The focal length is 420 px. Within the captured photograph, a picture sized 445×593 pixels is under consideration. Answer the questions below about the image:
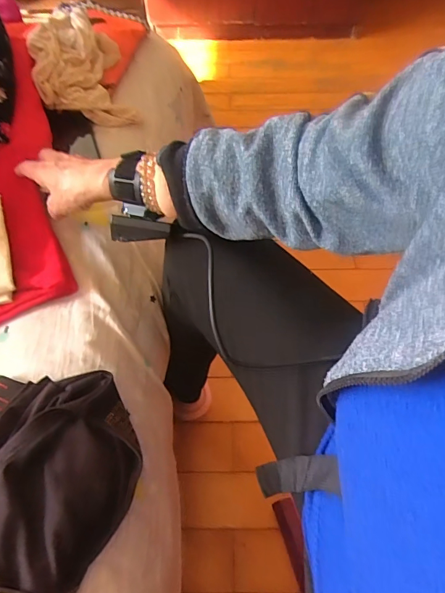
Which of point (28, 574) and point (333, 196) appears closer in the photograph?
point (333, 196)

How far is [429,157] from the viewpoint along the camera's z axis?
0.238m

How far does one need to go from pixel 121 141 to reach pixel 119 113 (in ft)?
0.172

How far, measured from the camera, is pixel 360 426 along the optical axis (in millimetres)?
230

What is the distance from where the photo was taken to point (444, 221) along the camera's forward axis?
0.229 m

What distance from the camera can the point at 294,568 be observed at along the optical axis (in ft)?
2.257

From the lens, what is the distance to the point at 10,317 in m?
0.485

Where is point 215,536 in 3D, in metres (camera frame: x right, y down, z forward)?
(-0.011, 0.404, 0.713)

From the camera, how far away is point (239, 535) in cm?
71.4

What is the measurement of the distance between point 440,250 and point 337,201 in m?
0.085

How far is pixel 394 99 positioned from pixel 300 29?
178.6 cm

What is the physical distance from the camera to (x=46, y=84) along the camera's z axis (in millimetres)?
647

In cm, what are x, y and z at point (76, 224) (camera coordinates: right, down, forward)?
(-19.3, -9.4, 55.5)

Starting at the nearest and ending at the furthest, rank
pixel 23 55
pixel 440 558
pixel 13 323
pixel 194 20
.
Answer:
pixel 440 558 → pixel 13 323 → pixel 23 55 → pixel 194 20

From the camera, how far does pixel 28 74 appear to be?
2.095ft

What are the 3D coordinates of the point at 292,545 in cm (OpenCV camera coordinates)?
(11.8, 41.8, 71.2)

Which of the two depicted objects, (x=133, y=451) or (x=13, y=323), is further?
(x=13, y=323)

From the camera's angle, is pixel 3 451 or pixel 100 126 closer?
pixel 3 451

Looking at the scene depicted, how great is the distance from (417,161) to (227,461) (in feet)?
2.196

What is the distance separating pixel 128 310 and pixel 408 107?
388mm

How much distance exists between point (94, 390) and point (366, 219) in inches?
11.87

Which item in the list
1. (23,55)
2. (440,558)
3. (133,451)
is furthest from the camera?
(23,55)

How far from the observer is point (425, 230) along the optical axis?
24.2 cm
